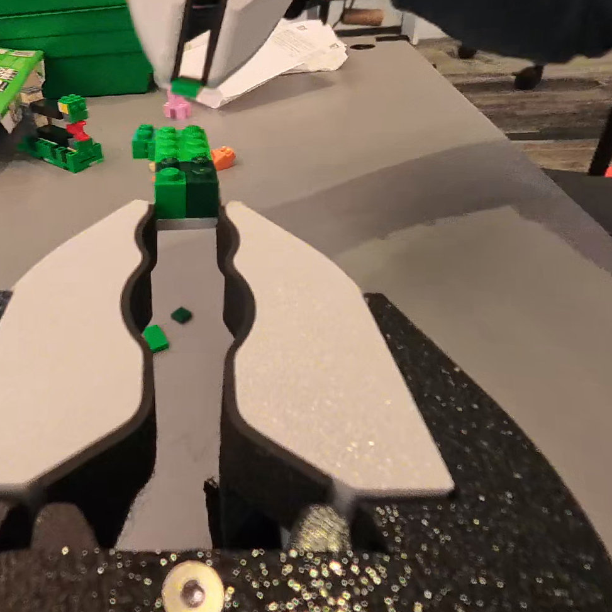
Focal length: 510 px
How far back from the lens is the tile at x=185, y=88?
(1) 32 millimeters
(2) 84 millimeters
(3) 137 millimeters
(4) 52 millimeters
3
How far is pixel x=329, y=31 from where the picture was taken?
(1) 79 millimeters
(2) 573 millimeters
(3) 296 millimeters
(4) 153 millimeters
2
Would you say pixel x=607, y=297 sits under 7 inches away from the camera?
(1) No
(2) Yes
1
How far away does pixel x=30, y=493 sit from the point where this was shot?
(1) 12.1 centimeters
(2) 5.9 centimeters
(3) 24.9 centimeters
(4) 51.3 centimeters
2
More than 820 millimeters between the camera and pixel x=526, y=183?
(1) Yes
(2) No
2
